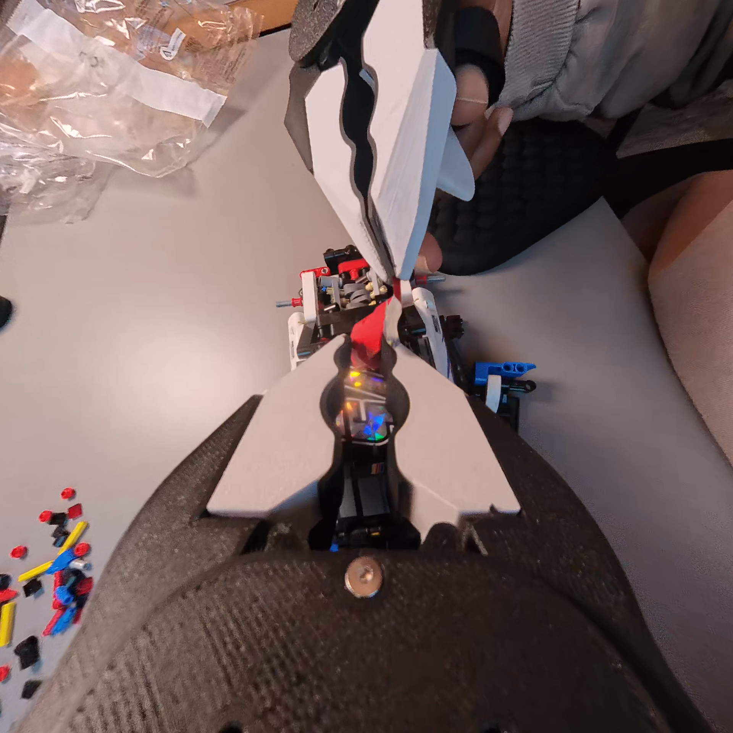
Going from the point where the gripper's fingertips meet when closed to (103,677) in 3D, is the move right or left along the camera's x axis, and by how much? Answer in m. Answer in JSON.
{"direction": "left", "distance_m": 0.034}

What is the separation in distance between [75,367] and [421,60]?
0.336m

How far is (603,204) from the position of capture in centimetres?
25.5

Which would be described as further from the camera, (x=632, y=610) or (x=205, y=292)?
(x=205, y=292)

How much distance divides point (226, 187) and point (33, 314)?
0.222m

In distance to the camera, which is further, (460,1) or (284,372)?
(284,372)

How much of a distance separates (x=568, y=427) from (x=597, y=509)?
4.9 cm

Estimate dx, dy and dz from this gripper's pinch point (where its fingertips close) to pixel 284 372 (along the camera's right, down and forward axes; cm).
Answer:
(-6.4, 1.9, 8.9)

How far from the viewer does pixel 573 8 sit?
0.169 metres

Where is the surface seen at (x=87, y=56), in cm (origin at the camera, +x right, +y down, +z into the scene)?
(-29.0, -32.2, 31.9)

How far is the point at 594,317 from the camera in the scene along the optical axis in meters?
0.224

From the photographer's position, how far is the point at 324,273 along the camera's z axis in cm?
23.6

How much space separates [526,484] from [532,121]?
331 mm

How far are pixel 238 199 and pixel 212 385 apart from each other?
0.642ft

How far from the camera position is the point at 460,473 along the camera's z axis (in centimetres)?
7.2

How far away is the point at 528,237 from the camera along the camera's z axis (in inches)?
9.48

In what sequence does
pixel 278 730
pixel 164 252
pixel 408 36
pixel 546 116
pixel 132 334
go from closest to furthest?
pixel 278 730 < pixel 408 36 < pixel 546 116 < pixel 132 334 < pixel 164 252

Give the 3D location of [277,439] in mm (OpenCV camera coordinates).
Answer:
(-23, 19, 80)

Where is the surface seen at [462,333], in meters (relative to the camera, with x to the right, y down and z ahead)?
(0.071, -0.024, 0.228)

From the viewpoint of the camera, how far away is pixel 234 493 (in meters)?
0.067

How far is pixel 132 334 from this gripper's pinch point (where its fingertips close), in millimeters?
240

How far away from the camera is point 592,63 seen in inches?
7.50

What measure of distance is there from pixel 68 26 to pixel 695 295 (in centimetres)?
61.9

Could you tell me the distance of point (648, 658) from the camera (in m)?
0.045

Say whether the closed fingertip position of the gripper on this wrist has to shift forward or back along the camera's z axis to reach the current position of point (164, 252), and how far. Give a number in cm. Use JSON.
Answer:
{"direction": "forward", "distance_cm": 14.7}

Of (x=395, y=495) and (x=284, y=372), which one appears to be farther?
(x=284, y=372)

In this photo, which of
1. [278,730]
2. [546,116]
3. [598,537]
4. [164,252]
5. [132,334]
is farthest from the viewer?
[164,252]
